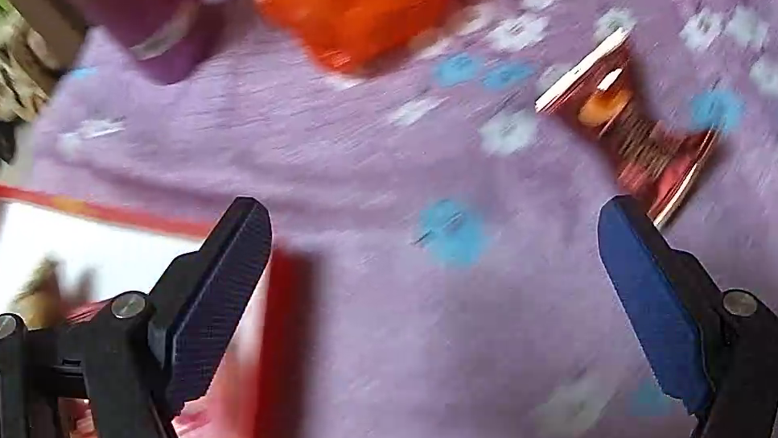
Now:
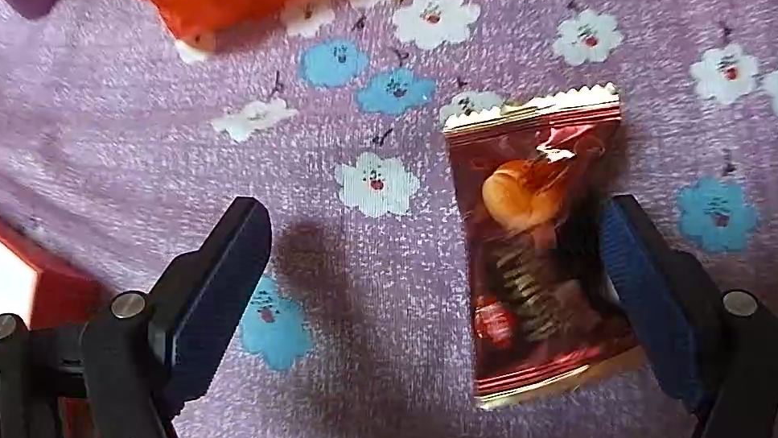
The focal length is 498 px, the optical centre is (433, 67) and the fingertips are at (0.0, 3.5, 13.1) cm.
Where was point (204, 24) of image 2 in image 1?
[357, 60]
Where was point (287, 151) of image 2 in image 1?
[445, 123]
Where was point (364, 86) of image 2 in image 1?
[484, 77]
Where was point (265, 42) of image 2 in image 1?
[403, 65]
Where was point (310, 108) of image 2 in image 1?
[452, 96]
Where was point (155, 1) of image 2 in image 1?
[318, 47]
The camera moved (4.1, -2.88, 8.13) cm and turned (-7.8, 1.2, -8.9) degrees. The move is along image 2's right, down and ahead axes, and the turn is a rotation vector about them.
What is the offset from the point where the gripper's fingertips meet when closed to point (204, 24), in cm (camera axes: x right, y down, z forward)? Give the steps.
Match in image 1: (357, 60)
Lens distortion: too large to triangulate
Depth: about 15.6 cm
Right of the camera: about -7.8 cm
Down from the camera: about -1.5 cm
From the fingertips = (right, down, depth) - fingertips = (-7.8, -1.5, 15.6) - (0.0, 3.5, 13.1) = (-7.8, -5.0, 2.5) cm
Would closing now pinch that exact spot? no
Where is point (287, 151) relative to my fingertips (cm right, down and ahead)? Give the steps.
Match in image 1: (445, 123)
Lens distortion: small
Without the rotation = (445, 123) rotated by (7.8, -1.2, 8.9) degrees = (431, 56)
Shift in x = 431 - 287 = 144 px
Pixels from centre = 431 - 433 = -2 px
Depth = (focal length * move right - pixels from centre * move ahead) / shift = (498 * 4.1 - (-2) * 8.13) / 144 = (2041.8 - (-16.26)) / 144 = 2058.06 / 144 = 14.3 cm
Right of the camera: about -4.4 cm
Down from the camera: about 2.5 cm
From the fingertips = (right, down, depth) - fingertips = (-4.4, 2.5, 14.3) - (0.0, 3.5, 13.1) = (-4.4, -1.0, 1.2) cm
Would closing now pinch that exact spot? no
